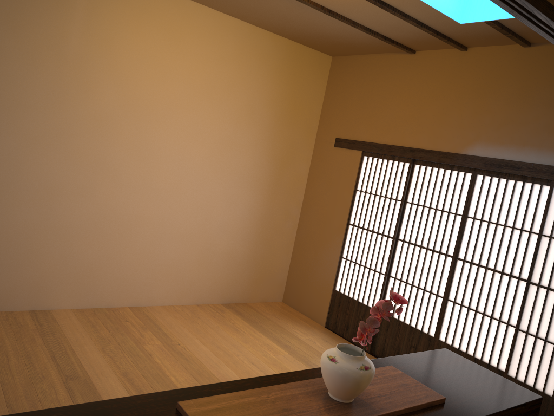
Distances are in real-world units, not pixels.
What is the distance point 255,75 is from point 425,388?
3.97 m

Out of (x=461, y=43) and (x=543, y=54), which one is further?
(x=461, y=43)

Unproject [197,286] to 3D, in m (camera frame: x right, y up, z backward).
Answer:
(-0.87, -1.00, -5.23)

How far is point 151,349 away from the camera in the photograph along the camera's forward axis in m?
3.97

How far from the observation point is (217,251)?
530 centimetres

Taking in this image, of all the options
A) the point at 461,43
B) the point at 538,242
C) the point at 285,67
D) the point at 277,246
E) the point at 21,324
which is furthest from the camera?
the point at 277,246

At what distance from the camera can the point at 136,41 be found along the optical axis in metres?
4.37

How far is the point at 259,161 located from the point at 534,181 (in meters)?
2.77

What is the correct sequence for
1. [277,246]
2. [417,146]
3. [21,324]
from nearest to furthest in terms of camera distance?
[21,324] → [417,146] → [277,246]

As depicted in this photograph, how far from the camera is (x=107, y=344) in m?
3.88

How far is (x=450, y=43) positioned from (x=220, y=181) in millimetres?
2618

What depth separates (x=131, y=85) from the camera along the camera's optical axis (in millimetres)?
4413

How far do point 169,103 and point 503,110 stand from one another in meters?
3.02

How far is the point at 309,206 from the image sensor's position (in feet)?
19.0

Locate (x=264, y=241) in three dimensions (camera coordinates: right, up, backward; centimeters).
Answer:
(-14, -56, -567)

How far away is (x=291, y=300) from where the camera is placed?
19.2 feet

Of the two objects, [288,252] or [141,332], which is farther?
[288,252]

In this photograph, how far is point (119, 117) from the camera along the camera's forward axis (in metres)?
4.40

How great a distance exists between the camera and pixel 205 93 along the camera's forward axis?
487cm

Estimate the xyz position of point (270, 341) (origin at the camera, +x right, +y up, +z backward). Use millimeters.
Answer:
(-65, -1424, -4638)

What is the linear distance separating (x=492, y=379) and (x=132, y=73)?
3.75m

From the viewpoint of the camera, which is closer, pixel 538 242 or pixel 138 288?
pixel 538 242

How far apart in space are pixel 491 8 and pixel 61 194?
3615mm
